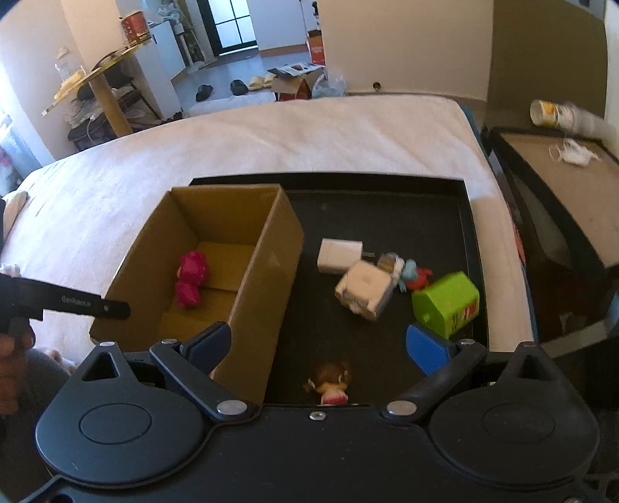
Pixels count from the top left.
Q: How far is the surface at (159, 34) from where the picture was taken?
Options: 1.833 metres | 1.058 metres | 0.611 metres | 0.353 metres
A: 1.833 metres
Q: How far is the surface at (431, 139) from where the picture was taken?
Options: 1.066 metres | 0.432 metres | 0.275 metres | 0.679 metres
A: 0.432 metres
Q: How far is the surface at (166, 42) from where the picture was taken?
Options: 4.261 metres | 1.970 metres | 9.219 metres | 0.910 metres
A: 1.970 metres
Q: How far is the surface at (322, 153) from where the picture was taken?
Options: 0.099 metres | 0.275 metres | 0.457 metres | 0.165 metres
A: 0.457 metres
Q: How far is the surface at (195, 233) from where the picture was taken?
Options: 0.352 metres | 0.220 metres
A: 0.352 metres
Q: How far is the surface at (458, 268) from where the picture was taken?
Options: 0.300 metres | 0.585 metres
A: 0.300 metres
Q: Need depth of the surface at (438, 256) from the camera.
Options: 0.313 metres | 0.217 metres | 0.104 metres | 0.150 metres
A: 0.313 metres
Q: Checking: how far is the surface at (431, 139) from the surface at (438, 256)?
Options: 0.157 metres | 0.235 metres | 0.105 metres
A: 0.235 metres
